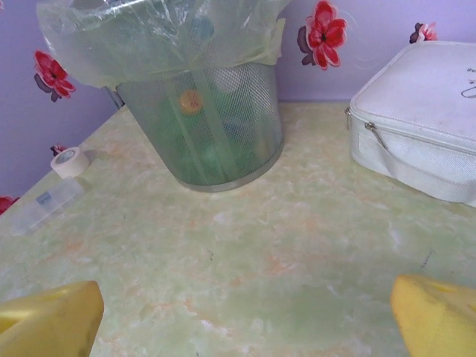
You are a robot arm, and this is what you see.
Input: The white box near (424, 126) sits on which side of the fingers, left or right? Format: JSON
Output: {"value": "right"}
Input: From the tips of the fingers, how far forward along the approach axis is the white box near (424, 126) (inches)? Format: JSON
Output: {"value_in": 9.6}
